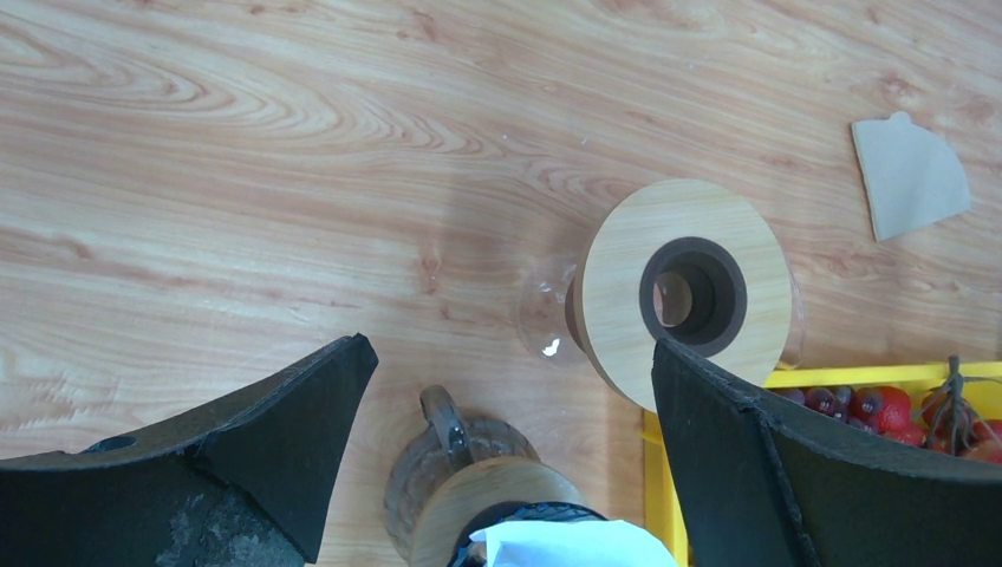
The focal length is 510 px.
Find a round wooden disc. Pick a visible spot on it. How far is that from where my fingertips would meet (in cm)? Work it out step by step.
Where the fingertips would meet: pixel (505, 348), depth ≈ 14.9 cm
Round wooden disc: pixel (502, 478), depth ≈ 25.9 cm
Ahead = object depth - fingertip depth = 25.9 - 14.9 = 11.0 cm
Right of the fingertips ≈ -0.2 cm
Down from the fingertips ≈ 7.9 cm
Straight-line distance = sqrt(ahead^2 + right^2 + down^2) = sqrt(11.0^2 + (-0.2)^2 + 7.9^2) = 13.5 cm
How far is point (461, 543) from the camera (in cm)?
24.3
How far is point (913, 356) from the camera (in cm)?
48.5
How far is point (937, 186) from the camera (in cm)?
48.7
